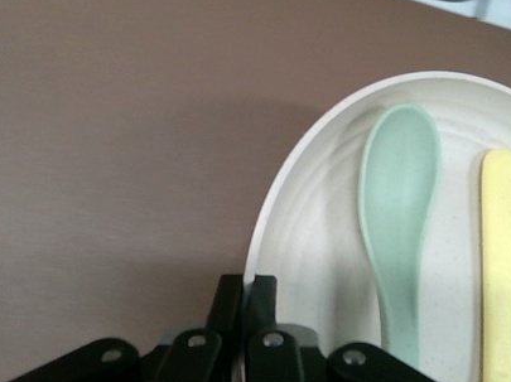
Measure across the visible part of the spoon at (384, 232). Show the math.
Real span ≈ 2.5 cm
Endpoints: (361, 230), (423, 236)
Span in the image = √((423 − 361)² + (236 − 230)²) = 62 px
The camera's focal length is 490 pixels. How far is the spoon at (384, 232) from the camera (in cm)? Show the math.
Distance from the camera = focal length × real span ÷ span in the image = 490 × 2.5 ÷ 62 = 19.8 cm
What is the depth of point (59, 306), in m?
0.24
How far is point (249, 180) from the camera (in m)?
0.27
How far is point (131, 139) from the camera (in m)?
0.27
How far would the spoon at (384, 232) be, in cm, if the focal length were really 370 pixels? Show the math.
Distance from the camera = focal length × real span ÷ span in the image = 370 × 2.5 ÷ 62 = 14.9 cm
